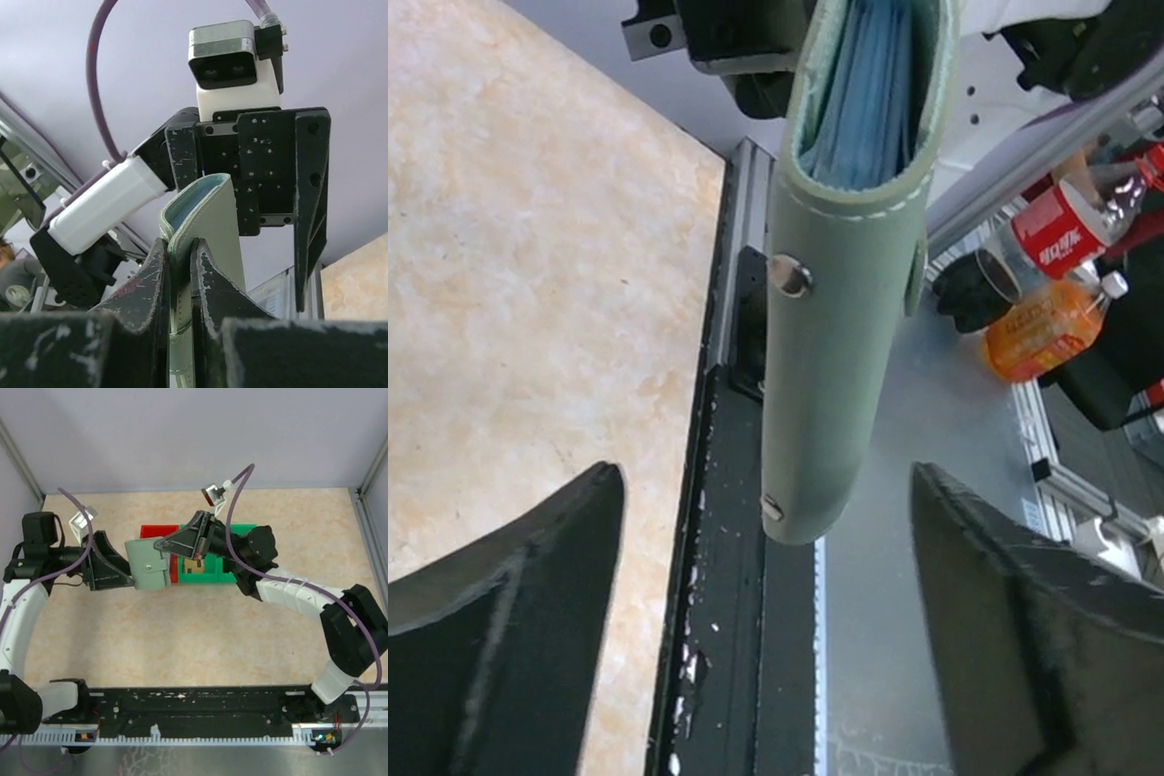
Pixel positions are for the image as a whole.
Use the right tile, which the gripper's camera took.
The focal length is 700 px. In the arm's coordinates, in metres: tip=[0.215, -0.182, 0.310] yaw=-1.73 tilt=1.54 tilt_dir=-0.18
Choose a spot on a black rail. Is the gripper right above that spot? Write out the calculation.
Black rail: at (715, 485)
Going straight down, the gripper lands at: (419, 734)
Gap right in the picture ≈ 0.173 m
Gap up in the picture ≈ 0.207 m
Picture right, in the arm's axes = (cos(yaw), sin(yaw)) = (cos(-1.73), sin(-1.73)) = (-0.159, -0.987)
Picture up, in the arm's axes = (-sin(yaw), cos(yaw)) = (0.987, -0.159)
Move = gap right * picture right + gap up * picture up = 0.173 * (-0.159, -0.987) + 0.207 * (0.987, -0.159) = (0.177, -0.204) m
Goal = tip + move = (0.215, -0.182) + (0.177, -0.204) = (0.392, -0.386) m
Distance to move = sqrt(0.177^2 + (-0.204)^2) = 0.270 m
Lined up (within 0.02 m)? 0.270 >= 0.02, so no
